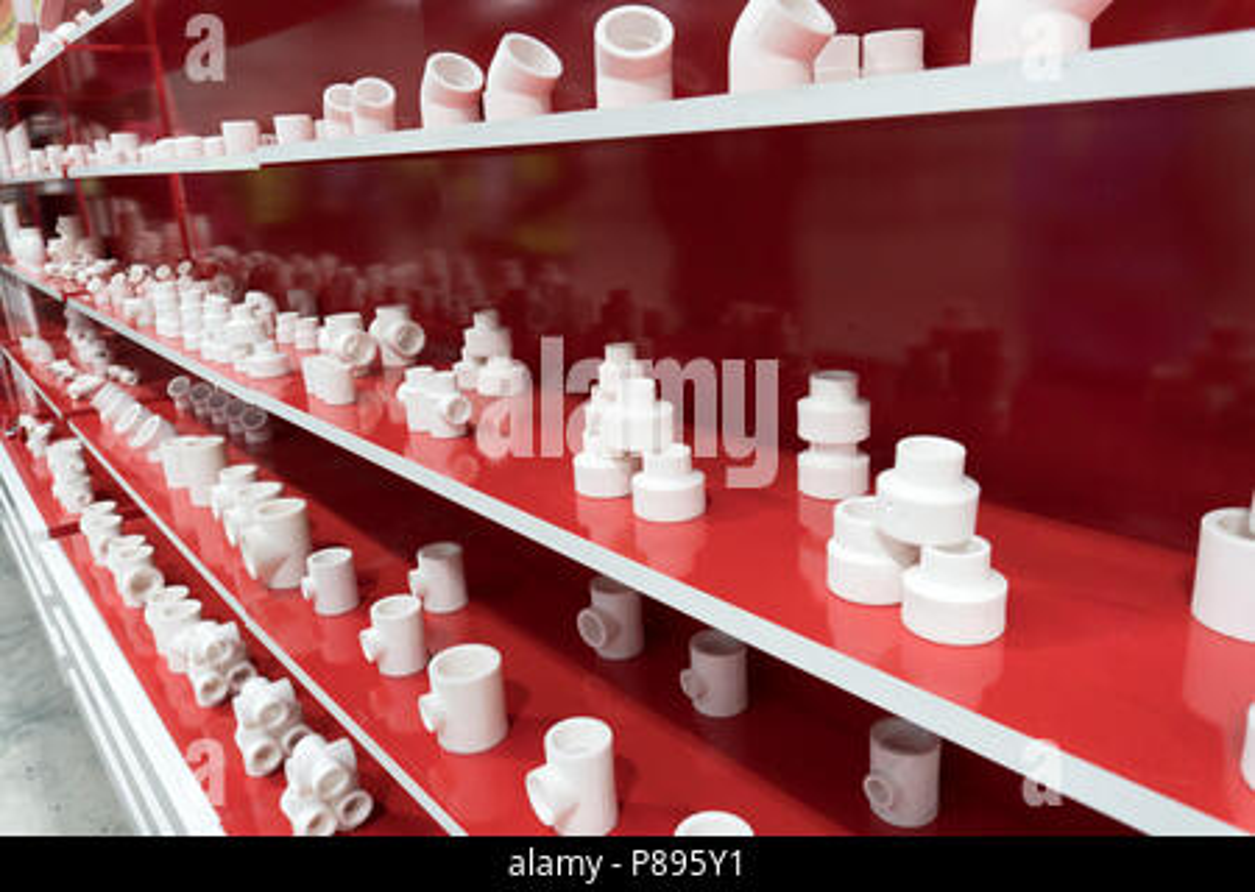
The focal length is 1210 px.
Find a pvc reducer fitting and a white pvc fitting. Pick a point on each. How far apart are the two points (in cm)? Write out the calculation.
Pvc reducer fitting: at (955, 595), depth ≈ 66.1 cm
White pvc fitting: at (575, 779), depth ≈ 87.4 cm
Offset across the image ≈ 26.9 cm
Depth offset = 87.4 - 66.1 = 21.3 cm
Straight-line distance = √(offset across the image² + depth offset²) = √(26.9² + 21.3²) = 34.3 cm
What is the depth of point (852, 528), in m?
0.71
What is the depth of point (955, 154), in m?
0.82
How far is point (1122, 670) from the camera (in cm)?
63.6
